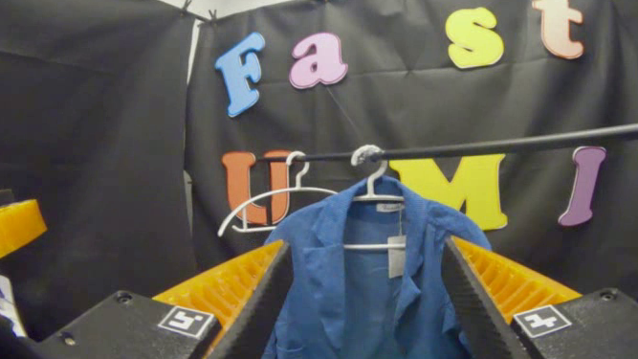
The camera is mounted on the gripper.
Prompt: What's the distance to the blue fabric jacket seen at (363,303) from the camera position? Roughly is fine.
Response: around 52 centimetres

Prompt: Compute the depth of the spot at pixel (297,176) in camera coordinates. Roughly is fine.
Response: around 99 centimetres

Prompt: Measure how far the spot at pixel (297,176) and the blue fabric jacket seen at (363,303) are from each other. Roughly is fine.
Response: around 56 centimetres

Prompt: The spot at pixel (571,277) and the spot at pixel (319,257): which of them is farther from the lens?
Response: the spot at pixel (571,277)

Prompt: Depth to the spot at pixel (443,227), please. Roughly is fine.
Response: around 46 centimetres

